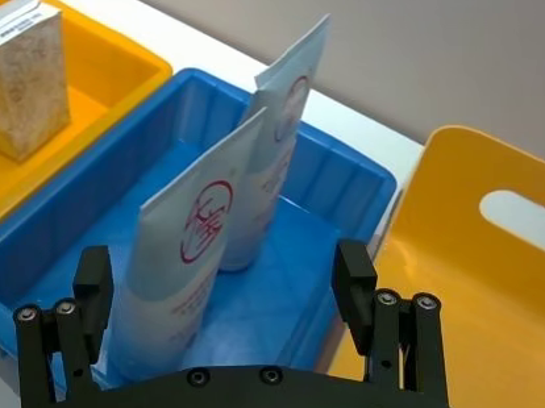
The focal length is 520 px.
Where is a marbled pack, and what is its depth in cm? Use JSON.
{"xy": [16, 70], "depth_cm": 33.7}
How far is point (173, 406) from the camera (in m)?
0.112
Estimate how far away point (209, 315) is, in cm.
35.1
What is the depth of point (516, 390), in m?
0.354
